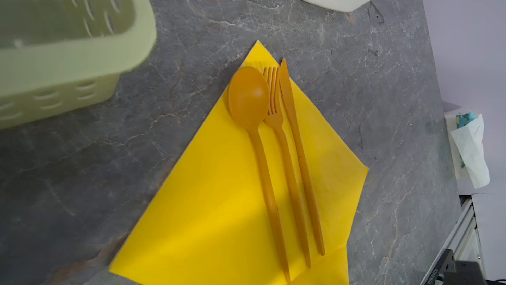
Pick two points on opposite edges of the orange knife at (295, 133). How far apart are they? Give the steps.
Real span ≈ 18.3 cm
Opposite edges: (281, 65), (322, 254)
Span in pixels = sqrt((322 - 281)^2 + (254 - 65)^2) = 193 px
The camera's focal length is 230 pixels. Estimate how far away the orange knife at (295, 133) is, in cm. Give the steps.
Distance = focal length * real span / span in pixels = 230 * 18.3 / 193 = 21.8 cm
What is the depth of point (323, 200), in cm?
25.1
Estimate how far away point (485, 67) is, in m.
0.50
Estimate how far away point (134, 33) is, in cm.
8.1
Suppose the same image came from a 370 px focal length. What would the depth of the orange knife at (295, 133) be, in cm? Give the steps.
Distance = focal length * real span / span in pixels = 370 * 18.3 / 193 = 35.1 cm
